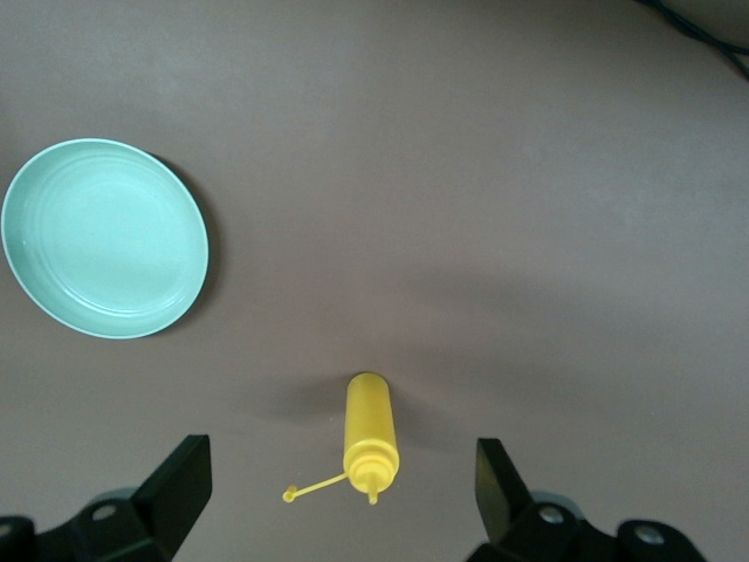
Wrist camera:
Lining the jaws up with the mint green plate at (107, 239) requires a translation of 26.4 cm left and 6.9 cm up.
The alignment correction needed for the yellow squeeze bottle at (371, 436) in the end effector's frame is 0.8 cm right and 9.7 cm down.
